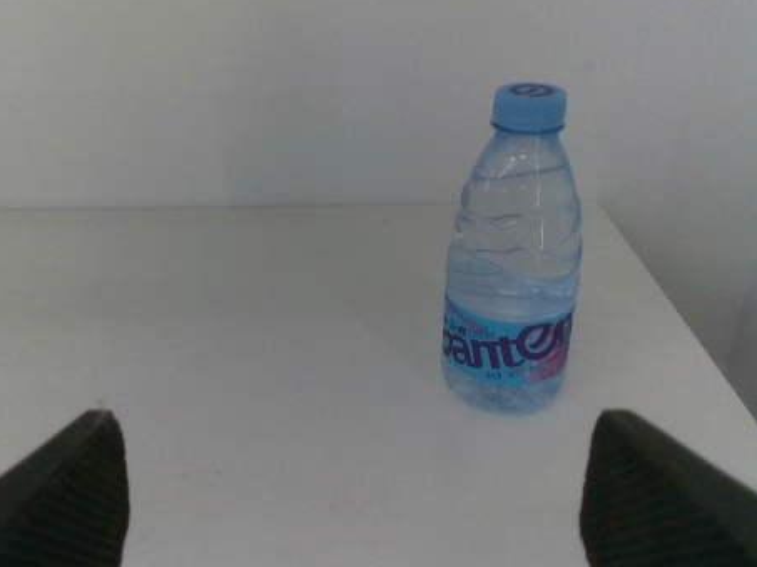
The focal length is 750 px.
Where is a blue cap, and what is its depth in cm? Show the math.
Location: (528, 101)
Endpoints: (493, 104), (565, 111)
Size in pixels = sqrt((565 - 493)^2 + (111 - 104)^2) = 72 px
True size ≈ 3.1 cm
Depth = focal length * true size / size in pixels = 750 * 3.1 / 72 = 32.3 cm
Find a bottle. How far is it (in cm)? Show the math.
Location: (513, 251)
Endpoints: (497, 410), (532, 84)
Size in pixels = sqrt((532 - 497)^2 + (410 - 84)^2) = 328 px
True size ≈ 16.5 cm
Depth = focal length * true size / size in pixels = 750 * 16.5 / 328 = 37.7 cm
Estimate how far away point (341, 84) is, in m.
0.593
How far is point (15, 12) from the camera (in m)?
0.570
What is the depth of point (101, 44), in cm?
58.1
